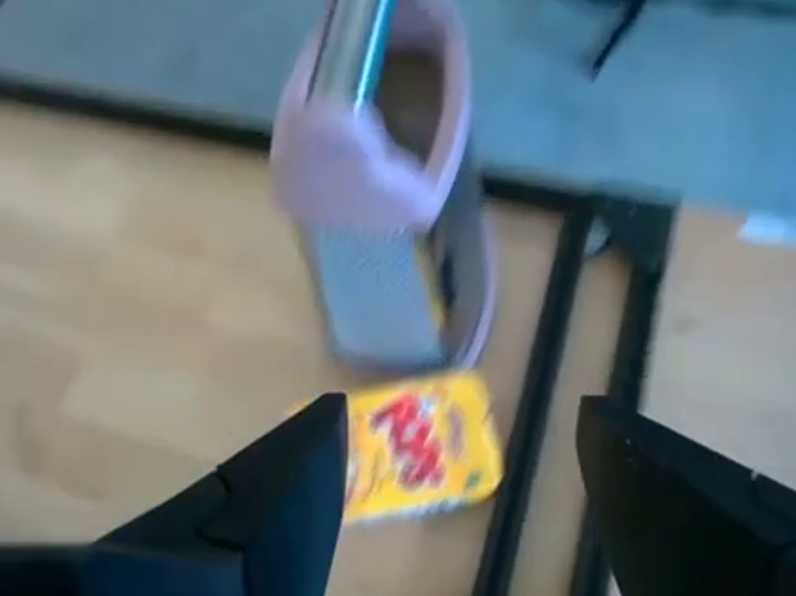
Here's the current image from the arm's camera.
How far up or down in the gripper frame must the TCP shift to be aligned with the yellow cereal carton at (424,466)?
down 15cm

